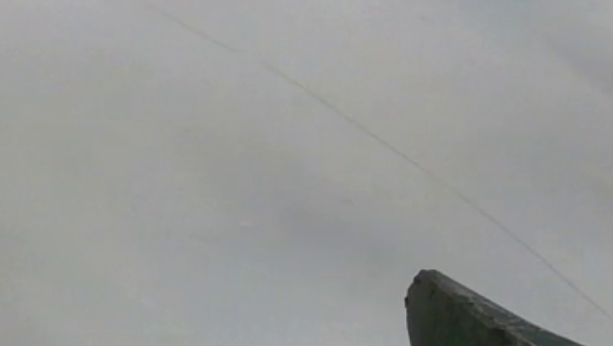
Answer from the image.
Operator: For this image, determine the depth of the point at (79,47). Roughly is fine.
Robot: 11 inches
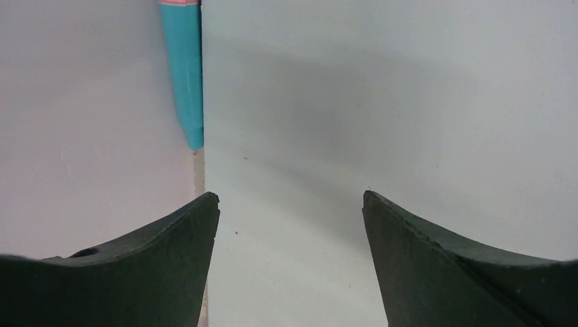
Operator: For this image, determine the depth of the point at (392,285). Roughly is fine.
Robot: 4 inches
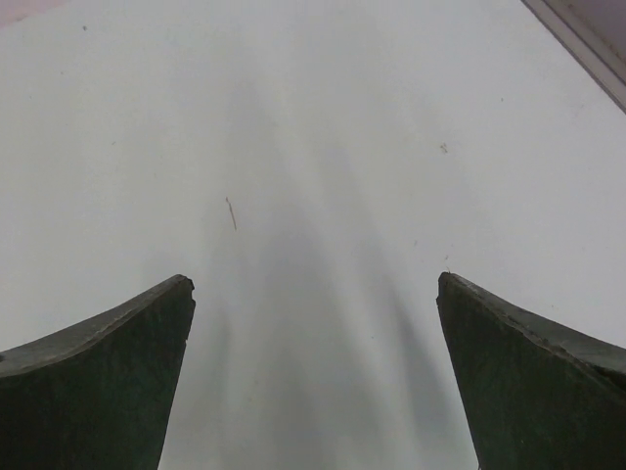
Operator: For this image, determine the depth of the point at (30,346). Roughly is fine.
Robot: 3 inches
